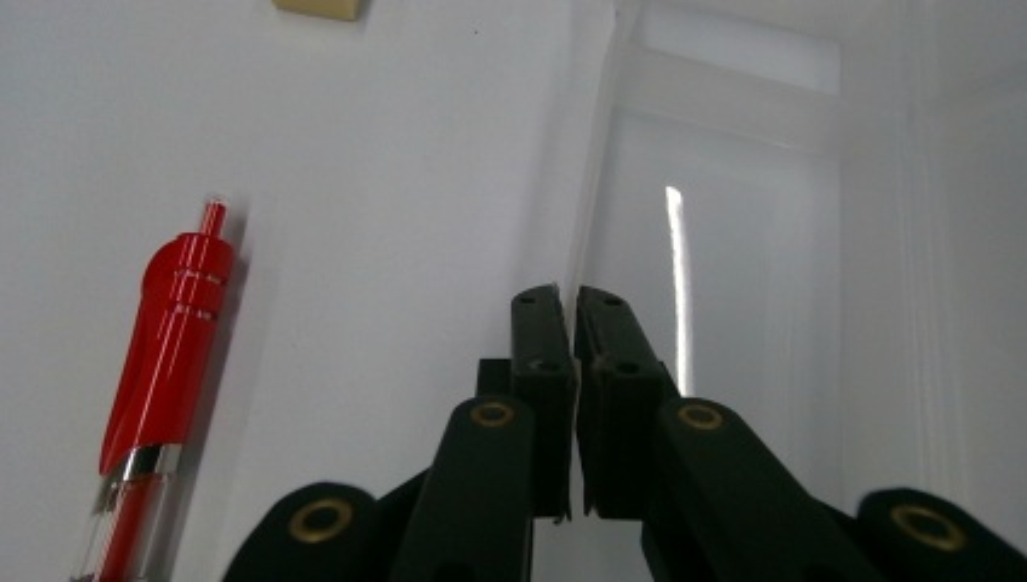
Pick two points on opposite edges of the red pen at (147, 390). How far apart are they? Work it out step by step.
Actual span ≈ 1.4 cm
Opposite edges: (120, 384), (195, 402)
Span in pixels = √((195 − 120)² + (402 − 384)²) = 77 px
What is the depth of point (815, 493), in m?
0.110
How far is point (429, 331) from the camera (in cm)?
12.0
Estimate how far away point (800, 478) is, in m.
0.114
